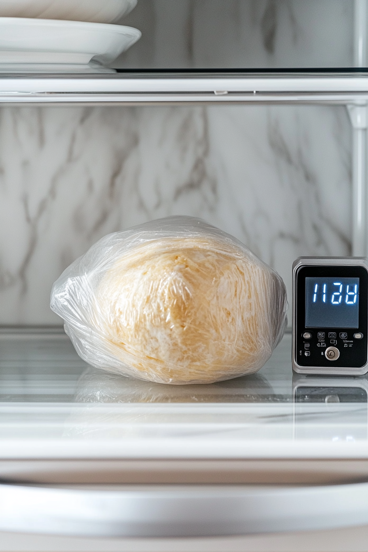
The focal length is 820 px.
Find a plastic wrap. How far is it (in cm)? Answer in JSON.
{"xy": [171, 304], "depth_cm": 60.3}
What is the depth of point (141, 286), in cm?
61.3
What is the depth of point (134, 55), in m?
0.81
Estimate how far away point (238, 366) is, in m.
0.64
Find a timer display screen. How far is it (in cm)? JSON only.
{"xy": [332, 302], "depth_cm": 64.8}
